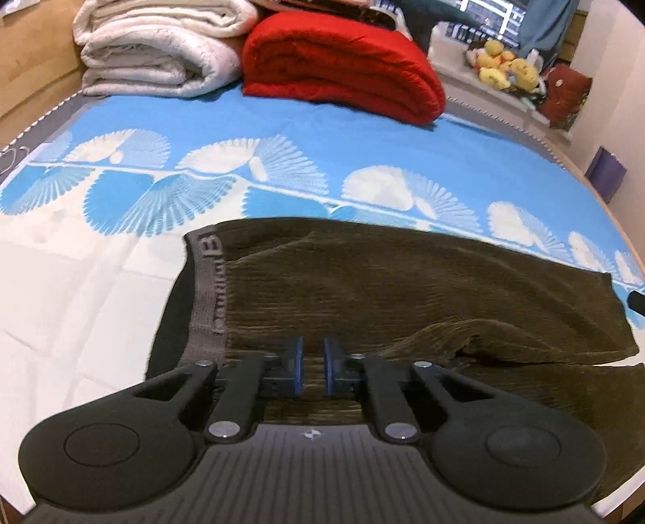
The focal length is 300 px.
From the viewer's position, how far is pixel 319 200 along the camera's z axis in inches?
18.68

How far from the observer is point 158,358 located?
10.37 inches

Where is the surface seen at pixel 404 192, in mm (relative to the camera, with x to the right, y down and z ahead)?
(167, -147, 538)

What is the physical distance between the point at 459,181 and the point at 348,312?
1.605ft

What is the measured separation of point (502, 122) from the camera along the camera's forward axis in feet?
3.639

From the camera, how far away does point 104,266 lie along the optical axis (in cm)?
32.3

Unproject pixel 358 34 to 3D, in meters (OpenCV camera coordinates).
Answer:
(0.108, -0.590, 0.576)

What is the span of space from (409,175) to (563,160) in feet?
3.783

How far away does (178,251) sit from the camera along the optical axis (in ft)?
1.187

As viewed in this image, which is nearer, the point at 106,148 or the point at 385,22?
the point at 106,148

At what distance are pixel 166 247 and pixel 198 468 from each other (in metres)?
0.366

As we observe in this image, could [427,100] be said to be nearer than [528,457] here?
No

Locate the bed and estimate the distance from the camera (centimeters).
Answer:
(322, 153), 57.2 centimeters

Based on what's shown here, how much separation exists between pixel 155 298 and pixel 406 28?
1040 millimetres

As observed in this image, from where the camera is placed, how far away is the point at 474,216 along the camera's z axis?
53.9 cm

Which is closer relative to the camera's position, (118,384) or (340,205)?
(118,384)

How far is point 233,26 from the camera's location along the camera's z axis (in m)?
0.585

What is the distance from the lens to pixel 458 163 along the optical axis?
68.2 centimetres

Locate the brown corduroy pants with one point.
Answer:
(403,294)
